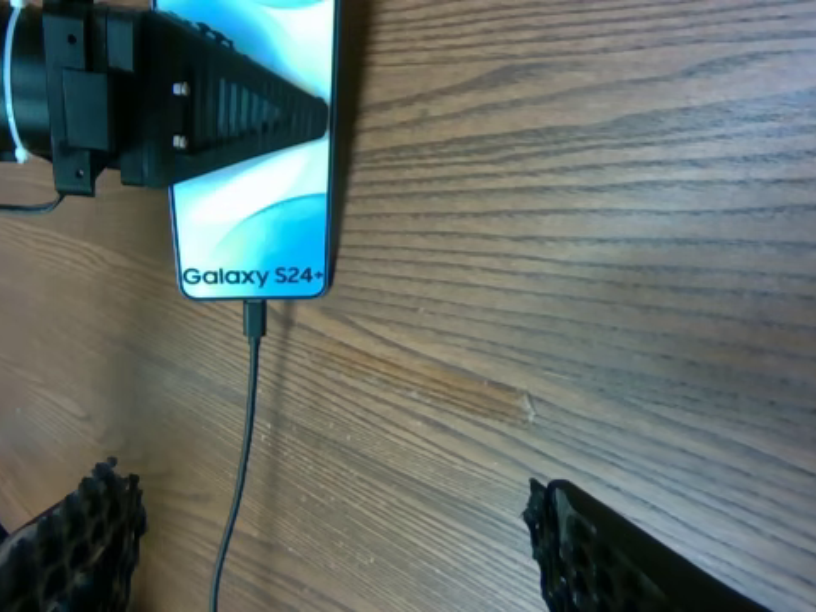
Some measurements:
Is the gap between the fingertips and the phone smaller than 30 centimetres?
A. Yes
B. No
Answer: A
